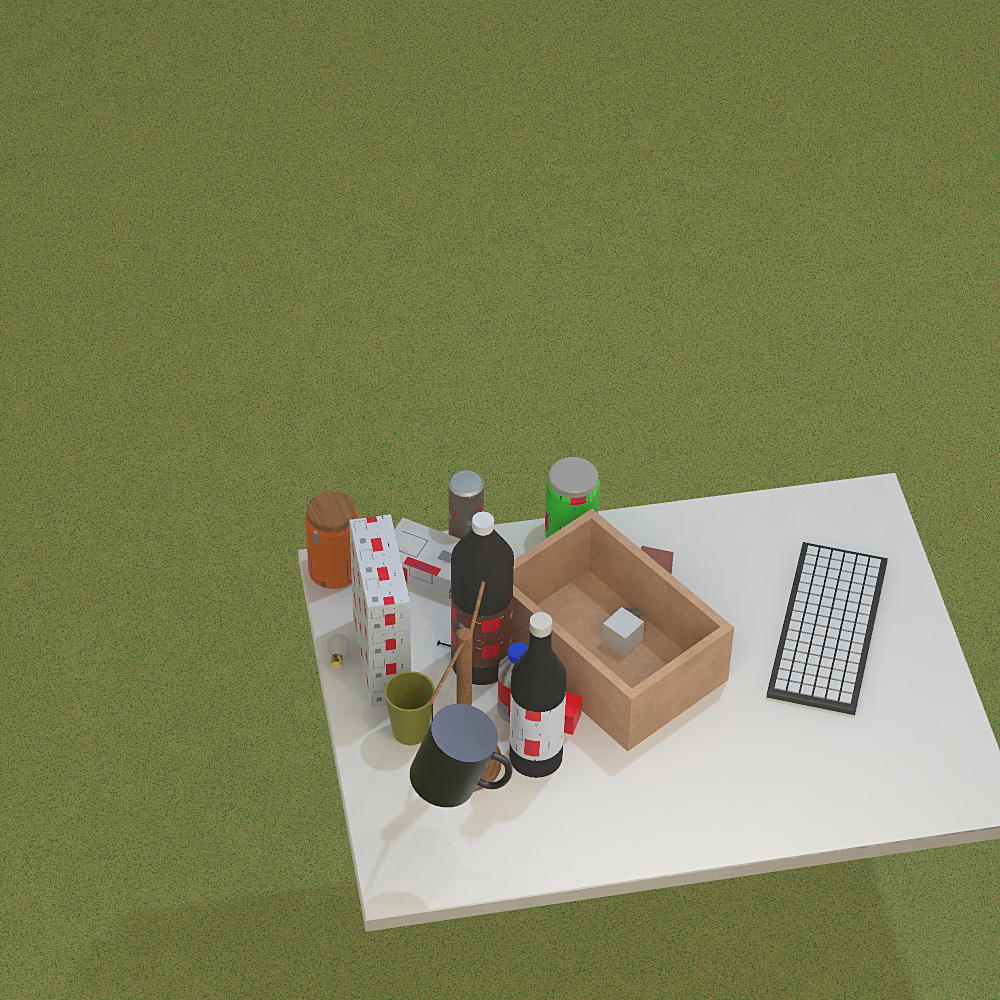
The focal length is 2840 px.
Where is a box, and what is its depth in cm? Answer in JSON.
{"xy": [379, 603], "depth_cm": 393.0}
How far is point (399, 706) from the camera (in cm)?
405.2
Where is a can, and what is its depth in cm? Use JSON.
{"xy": [464, 501], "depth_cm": 420.0}
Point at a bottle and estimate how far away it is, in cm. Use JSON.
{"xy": [537, 704], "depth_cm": 388.6}
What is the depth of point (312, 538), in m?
4.166
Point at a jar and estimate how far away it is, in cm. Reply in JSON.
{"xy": [330, 539], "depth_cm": 415.0}
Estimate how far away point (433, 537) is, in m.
4.255
